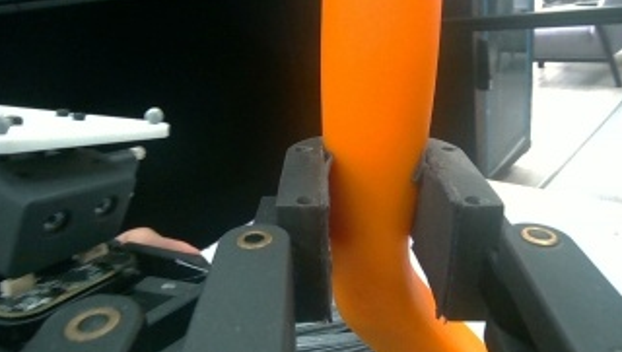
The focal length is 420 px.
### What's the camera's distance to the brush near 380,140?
9.1 centimetres, roughly.

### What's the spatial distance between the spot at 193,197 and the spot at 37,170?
That's roughly 114.2 centimetres.

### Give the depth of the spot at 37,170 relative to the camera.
Its depth is about 14.3 centimetres.

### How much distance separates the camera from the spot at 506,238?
That's 7.1 centimetres.

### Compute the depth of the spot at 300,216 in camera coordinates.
I'd say 7.6 centimetres.

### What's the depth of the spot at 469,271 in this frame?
I'd estimate 7.8 centimetres.

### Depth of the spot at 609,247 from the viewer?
39.8 centimetres from the camera.

